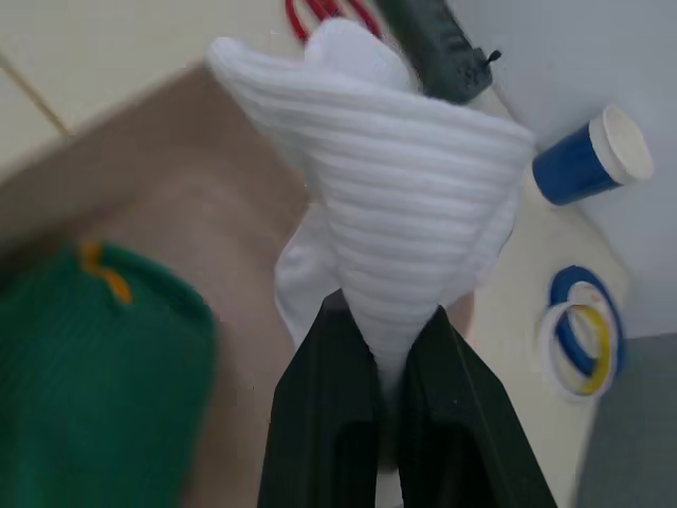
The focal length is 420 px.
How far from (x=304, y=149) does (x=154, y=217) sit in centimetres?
16.9

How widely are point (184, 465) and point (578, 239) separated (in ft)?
1.621

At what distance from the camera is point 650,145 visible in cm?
43.2

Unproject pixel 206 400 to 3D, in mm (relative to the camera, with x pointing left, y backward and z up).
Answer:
(56, -175, -63)

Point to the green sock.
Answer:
(96, 402)

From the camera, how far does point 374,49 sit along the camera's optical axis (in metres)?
0.092

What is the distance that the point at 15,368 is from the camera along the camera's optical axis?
119 mm

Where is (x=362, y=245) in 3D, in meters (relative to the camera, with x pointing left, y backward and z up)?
(-0.003, -0.060, 0.001)

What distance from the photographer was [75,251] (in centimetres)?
14.8

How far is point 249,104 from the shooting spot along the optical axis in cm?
6.4

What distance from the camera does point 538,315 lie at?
411 millimetres

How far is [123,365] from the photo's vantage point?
0.476 feet

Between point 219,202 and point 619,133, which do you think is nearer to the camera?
point 219,202

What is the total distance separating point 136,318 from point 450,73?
345mm

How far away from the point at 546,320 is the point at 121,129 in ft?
1.325

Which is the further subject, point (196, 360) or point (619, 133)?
point (619, 133)

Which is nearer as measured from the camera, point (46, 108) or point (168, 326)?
point (168, 326)

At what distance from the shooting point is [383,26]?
0.409m
